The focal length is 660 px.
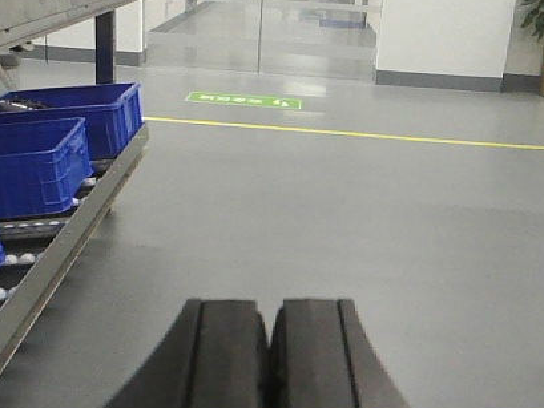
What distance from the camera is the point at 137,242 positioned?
2.24 m

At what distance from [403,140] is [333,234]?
140.4 centimetres

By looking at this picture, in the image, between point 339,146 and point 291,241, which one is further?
point 339,146

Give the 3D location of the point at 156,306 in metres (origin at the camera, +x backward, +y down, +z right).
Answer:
(-1.883, 0.292, -0.331)

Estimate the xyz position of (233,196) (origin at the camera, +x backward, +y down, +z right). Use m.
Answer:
(-2.688, -0.033, -0.158)

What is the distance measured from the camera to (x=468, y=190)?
293.5cm

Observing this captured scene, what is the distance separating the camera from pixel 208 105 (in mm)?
4062

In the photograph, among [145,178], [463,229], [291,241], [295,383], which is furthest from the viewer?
[145,178]

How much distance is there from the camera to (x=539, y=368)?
1739 millimetres

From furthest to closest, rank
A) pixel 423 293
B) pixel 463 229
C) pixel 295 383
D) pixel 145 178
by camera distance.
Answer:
pixel 145 178, pixel 463 229, pixel 423 293, pixel 295 383

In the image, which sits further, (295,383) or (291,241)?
(291,241)

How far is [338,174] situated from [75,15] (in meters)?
1.80

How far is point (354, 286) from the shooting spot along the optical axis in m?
2.07

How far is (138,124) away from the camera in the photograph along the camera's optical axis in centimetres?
221.3

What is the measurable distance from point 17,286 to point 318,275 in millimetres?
1097

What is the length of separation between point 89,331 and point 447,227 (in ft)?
4.67

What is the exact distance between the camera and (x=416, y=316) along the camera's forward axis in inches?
75.84

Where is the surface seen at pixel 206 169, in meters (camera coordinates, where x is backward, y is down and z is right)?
(-2.978, -0.159, -0.298)

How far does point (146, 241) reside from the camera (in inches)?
88.86

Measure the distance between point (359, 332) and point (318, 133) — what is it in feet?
11.62

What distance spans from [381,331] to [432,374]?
202 millimetres

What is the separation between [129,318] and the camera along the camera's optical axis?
5.956ft

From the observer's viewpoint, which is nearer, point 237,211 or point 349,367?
point 349,367
